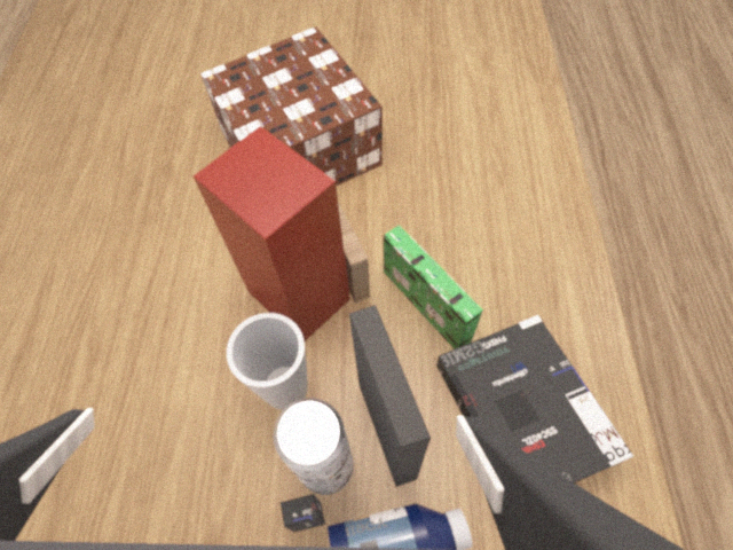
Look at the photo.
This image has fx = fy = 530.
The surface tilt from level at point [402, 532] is 15 degrees.
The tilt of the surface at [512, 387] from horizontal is 0 degrees.
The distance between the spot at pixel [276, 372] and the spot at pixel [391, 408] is 21.6 cm.
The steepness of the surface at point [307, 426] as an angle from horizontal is 0 degrees.
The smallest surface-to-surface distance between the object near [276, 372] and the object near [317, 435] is 2.8 cm.
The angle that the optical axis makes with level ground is 60 degrees.
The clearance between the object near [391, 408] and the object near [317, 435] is 2.9 cm.
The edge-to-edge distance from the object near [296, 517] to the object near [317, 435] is 0.6 cm.
